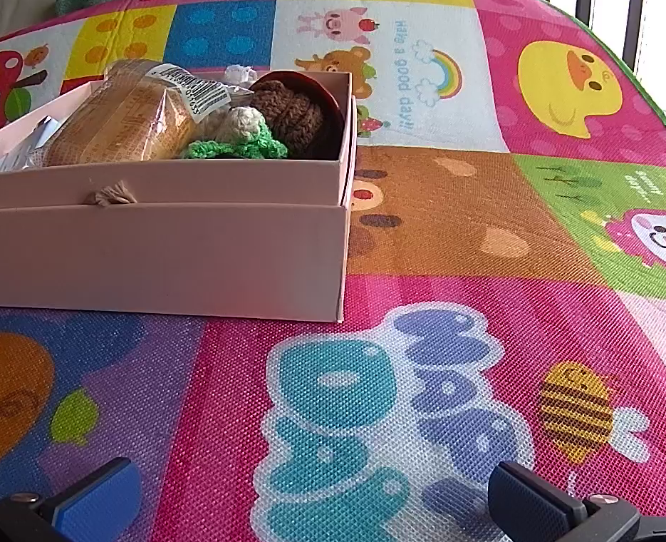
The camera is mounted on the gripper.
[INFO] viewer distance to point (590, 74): 0.473 meters
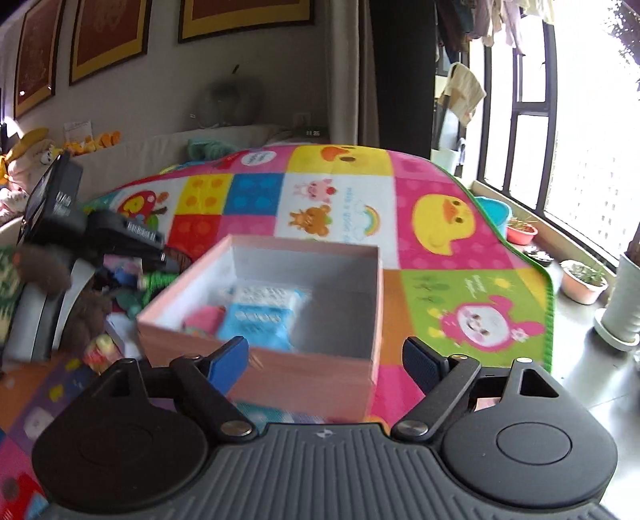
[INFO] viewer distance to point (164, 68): 1.121 meters
